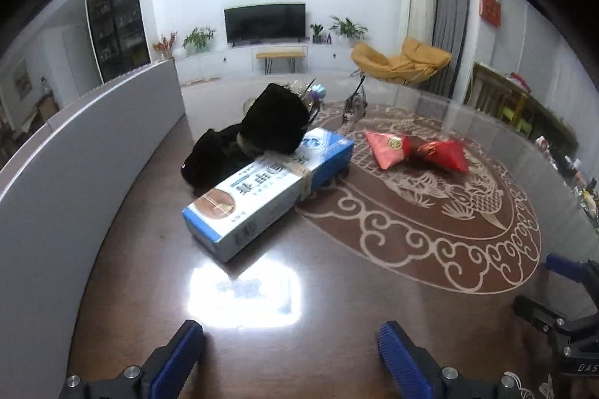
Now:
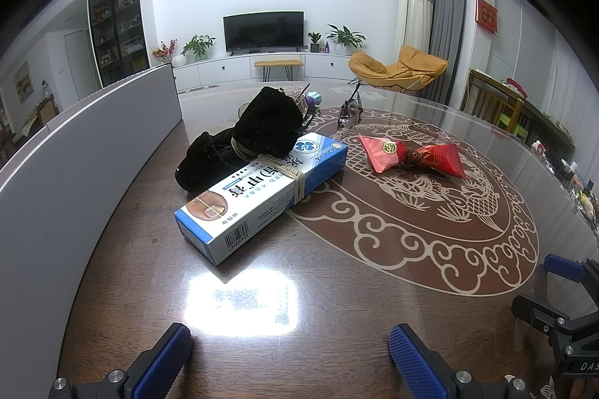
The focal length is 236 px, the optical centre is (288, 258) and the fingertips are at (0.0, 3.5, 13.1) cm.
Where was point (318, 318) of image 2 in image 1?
[325, 315]
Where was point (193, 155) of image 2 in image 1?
[199, 152]
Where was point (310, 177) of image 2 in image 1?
[317, 174]
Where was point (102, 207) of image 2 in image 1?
[108, 204]
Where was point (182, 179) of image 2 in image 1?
[188, 176]
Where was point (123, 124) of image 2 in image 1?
[130, 120]
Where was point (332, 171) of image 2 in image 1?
[338, 167]
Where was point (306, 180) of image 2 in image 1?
[313, 177]
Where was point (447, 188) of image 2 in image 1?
[451, 185]
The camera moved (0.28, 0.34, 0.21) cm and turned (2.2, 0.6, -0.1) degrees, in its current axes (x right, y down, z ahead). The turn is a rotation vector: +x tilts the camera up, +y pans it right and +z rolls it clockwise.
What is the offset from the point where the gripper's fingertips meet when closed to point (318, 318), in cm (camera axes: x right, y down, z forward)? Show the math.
Match in image 1: (325, 315)
Lens distortion: small
Without the rotation = (325, 315) rotated by (-2.2, -0.6, 0.1) degrees = (323, 325)
Parallax in y = 325 - 318 = 7 px, too small to triangulate
Depth by eye ≈ 10.3 cm
Right of the camera = (x - centre x) × depth / focal length = (318 - 288) × 10.3 / 236 = 1.3 cm
Down from the camera = (y - centre y) × depth / focal length = (318 - 258) × 10.3 / 236 = 2.6 cm
From the fingertips = (right, down, depth) - fingertips = (1.3, 2.6, 10.3) - (0.0, 3.5, 13.1) = (1.3, -0.9, -2.8) cm
Between the fingers? maybe
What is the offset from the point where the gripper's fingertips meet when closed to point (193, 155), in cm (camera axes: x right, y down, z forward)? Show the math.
Match in image 1: (199, 152)
Lens distortion: too large to triangulate
Depth by eye ≈ 13.9 cm
Right of the camera ≈ -6.4 cm
Down from the camera ≈ -6.9 cm
From the fingertips = (right, down, depth) - fingertips = (-6.4, -6.9, 13.9) - (0.0, 3.5, 13.1) = (-6.4, -10.4, 0.8) cm
Between the fingers? no
